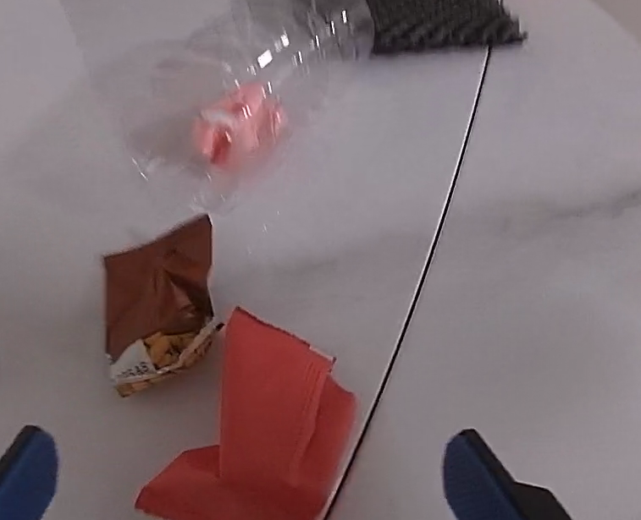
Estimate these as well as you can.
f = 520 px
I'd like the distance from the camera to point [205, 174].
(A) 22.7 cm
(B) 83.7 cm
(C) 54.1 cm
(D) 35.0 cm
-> A
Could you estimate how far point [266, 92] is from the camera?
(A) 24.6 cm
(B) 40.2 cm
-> A
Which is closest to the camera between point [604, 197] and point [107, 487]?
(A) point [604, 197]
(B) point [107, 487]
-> B
